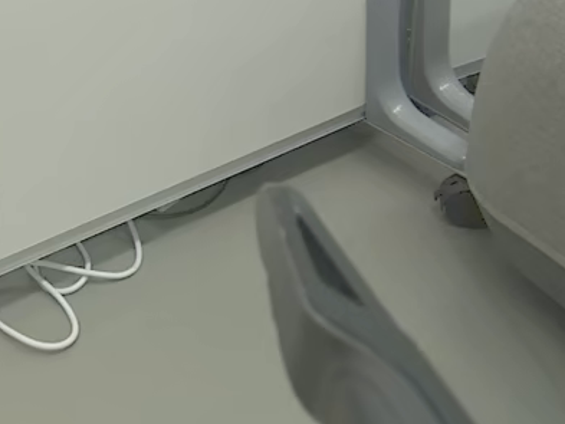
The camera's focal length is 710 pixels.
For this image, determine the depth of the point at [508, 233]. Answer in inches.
About 27.0 inches.
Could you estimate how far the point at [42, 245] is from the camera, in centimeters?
About 73.3 centimeters.
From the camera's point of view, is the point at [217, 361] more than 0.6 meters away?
Yes.
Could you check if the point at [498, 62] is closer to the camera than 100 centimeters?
Yes.
